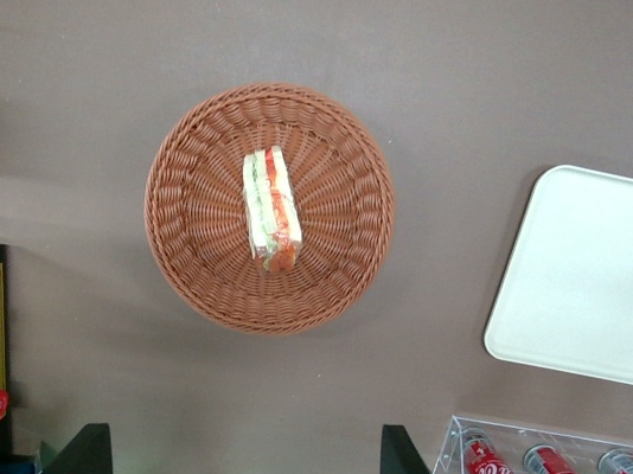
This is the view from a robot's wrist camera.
Looking at the basket, how wide is it? (Unit: millimeters) A rough figure will do. Answer: Approx. 291 mm
